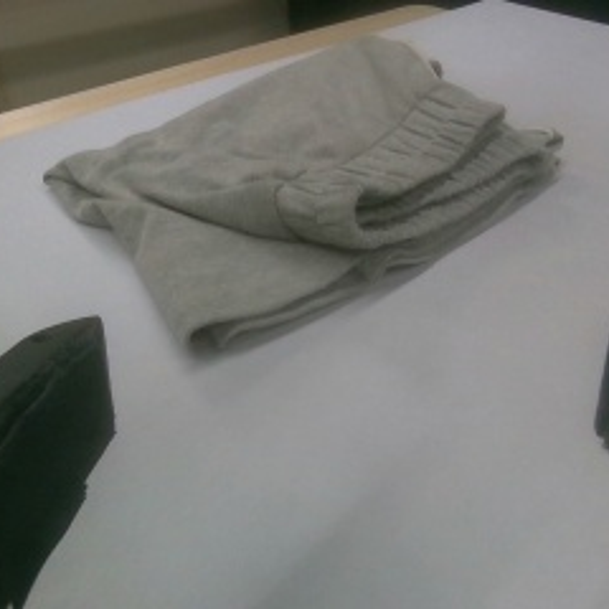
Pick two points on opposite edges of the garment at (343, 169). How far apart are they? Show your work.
True size ≈ 20.0 cm
Opposite edges: (130, 260), (499, 104)
Size in the image = sqrt((499 - 130)^2 + (260 - 104)^2) = 401 px
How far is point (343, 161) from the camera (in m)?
0.271
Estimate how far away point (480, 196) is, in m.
0.265
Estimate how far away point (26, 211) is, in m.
0.291
